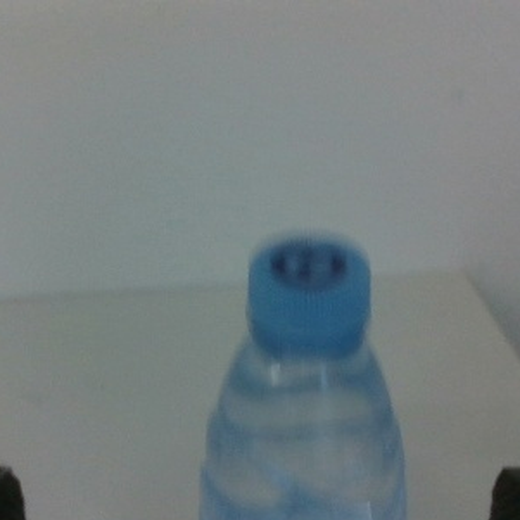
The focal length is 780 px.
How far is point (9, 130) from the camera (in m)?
0.43
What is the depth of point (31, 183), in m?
0.45
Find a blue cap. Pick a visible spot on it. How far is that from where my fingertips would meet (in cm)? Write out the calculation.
Where the fingertips would meet: pixel (259, 517), depth ~ 11.9 cm
Blue cap: pixel (310, 270), depth ~ 20.8 cm
Forward = object depth - fingertip depth = 20.8 - 11.9 = 8.9 cm
Right of the fingertips ~ 1.8 cm
Down from the fingertips ~ -4.2 cm
Total distance = sqrt(forward**2 + right**2 + down**2) = sqrt(8.9**2 + 1.8**2 + (-4.2)**2) = 10.0 cm
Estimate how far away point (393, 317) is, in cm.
48.7
